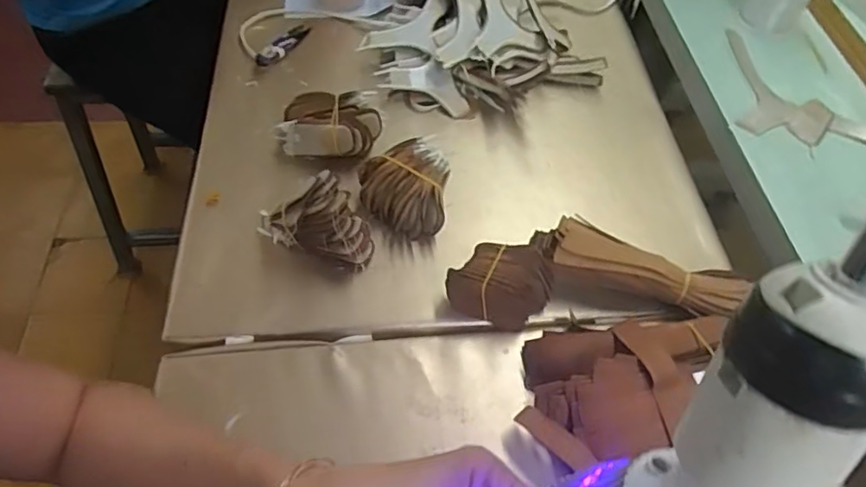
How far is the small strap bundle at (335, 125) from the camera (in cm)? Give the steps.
Edge pixels: (274, 127), (383, 127)
True size ≈ 11.4 cm
Size in pixels = 383 - 274 = 109 px
Focal length ≈ 590 px
Distance = focal length * true size / size in pixels = 590 * 11.4 / 109 = 61.7 cm
